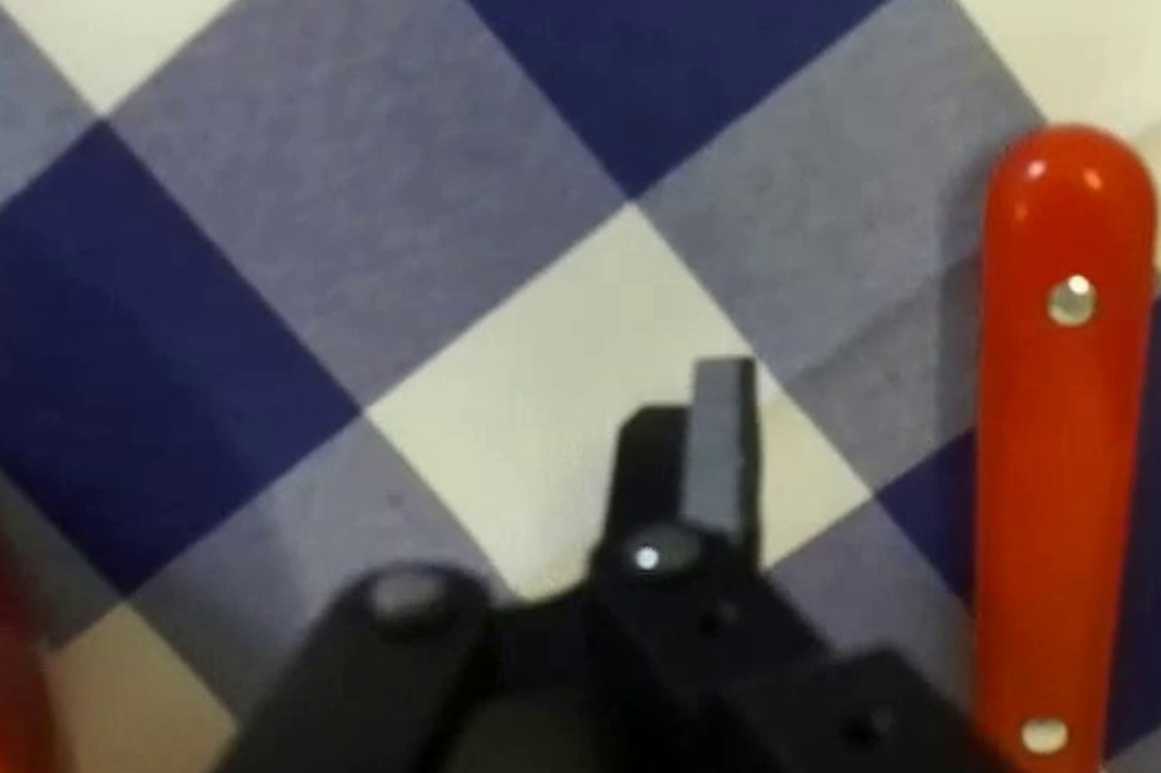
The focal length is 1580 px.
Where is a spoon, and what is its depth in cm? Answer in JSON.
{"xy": [1073, 212], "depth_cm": 16.2}
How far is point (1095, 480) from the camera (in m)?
0.17
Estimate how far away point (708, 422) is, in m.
0.14
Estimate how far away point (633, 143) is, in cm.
17.6
